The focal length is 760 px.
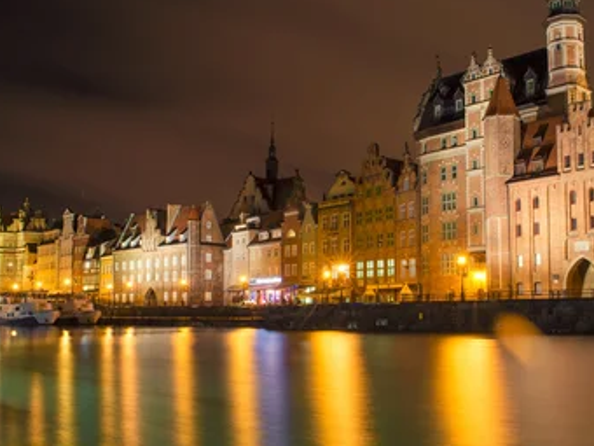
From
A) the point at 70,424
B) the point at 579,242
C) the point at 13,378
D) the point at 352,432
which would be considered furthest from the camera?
the point at 579,242

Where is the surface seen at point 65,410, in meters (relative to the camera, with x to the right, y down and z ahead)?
(-7.02, 5.73, 24.17)

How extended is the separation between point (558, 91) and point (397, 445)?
65684 millimetres

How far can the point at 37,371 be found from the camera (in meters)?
38.3

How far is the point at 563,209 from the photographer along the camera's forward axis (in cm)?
6705

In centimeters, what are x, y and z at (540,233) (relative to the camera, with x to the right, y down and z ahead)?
(2262, 95, 6886)

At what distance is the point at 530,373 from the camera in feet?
96.7

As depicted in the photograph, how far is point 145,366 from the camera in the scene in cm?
3935

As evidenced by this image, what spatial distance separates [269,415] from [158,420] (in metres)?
3.03

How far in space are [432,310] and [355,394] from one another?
42429 mm

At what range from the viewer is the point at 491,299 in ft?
210

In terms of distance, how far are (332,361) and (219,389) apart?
11.6 meters

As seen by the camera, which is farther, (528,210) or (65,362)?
(528,210)

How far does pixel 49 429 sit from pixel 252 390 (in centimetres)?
825

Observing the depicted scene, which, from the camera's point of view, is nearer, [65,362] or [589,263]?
[65,362]

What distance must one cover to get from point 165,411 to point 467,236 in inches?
2344

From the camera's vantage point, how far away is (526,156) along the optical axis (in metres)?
72.5

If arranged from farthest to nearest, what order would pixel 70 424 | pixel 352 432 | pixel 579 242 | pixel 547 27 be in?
pixel 547 27 → pixel 579 242 → pixel 70 424 → pixel 352 432

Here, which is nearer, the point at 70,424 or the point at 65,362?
the point at 70,424

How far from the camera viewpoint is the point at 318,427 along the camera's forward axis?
1905cm

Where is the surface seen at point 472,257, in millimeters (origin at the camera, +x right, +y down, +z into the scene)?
(18296, 3634, 77987)

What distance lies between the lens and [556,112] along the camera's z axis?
74.6 meters

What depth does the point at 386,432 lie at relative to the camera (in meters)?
17.8
